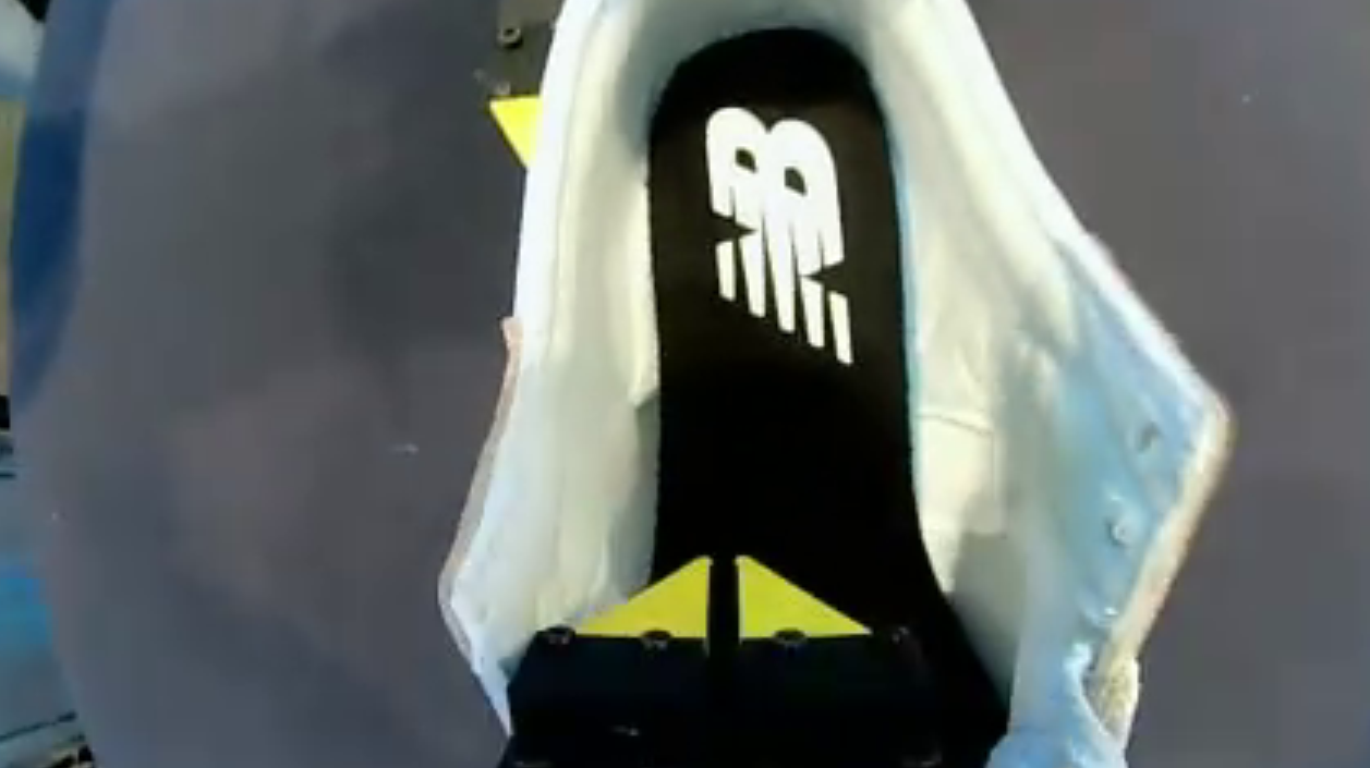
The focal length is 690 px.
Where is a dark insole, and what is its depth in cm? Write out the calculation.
Pixel: (786, 429)
Opposite edges: (661, 439), (908, 388)
Size in pixels = √((908 - 661)² + (439 - 388)²) = 252 px
True size ≈ 5.5 cm
Distance = focal length · true size / size in pixels = 690 · 5.5 / 252 = 15.1 cm
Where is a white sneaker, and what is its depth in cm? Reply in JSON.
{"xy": [822, 338], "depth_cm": 14.9}
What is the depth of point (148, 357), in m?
0.189
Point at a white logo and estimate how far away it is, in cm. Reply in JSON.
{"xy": [770, 174], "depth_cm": 15.4}
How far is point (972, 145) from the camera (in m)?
0.112
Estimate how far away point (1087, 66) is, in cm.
19.9
